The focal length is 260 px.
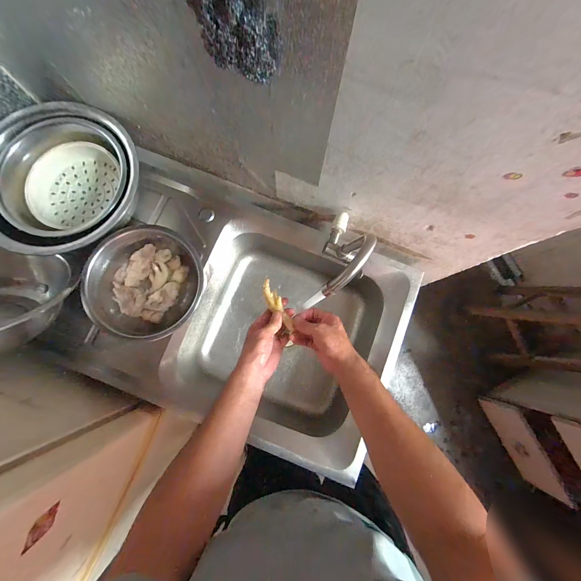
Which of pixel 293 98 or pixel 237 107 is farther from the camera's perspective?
pixel 237 107

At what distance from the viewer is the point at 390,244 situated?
2.042 ft

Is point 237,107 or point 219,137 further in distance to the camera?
point 219,137

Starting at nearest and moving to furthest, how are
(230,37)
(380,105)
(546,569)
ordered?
(230,37) → (380,105) → (546,569)

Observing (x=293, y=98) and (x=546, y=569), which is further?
(x=546, y=569)

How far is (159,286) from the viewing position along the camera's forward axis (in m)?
0.581

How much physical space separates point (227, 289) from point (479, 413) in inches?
62.10

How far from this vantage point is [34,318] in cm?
49.1

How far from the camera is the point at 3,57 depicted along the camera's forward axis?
1.762ft

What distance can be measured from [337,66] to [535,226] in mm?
368

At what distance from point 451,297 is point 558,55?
1685mm

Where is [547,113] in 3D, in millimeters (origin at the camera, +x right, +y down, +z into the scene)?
(250, -172, 252)

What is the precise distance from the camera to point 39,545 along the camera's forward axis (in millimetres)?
355

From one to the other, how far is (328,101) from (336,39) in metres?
0.067

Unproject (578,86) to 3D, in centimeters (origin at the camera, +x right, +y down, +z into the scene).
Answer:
(25.0, -17.7, 22.5)

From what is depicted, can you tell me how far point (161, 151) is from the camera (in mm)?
620

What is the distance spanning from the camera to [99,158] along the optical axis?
63.2cm

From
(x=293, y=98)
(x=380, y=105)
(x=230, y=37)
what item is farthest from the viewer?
(x=293, y=98)

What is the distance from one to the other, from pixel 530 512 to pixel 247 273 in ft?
5.659

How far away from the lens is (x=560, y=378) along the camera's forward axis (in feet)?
3.534

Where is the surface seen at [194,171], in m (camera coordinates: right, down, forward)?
(-0.238, -0.295, 0.641)

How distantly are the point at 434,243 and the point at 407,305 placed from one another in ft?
0.495

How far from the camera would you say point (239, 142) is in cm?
48.5
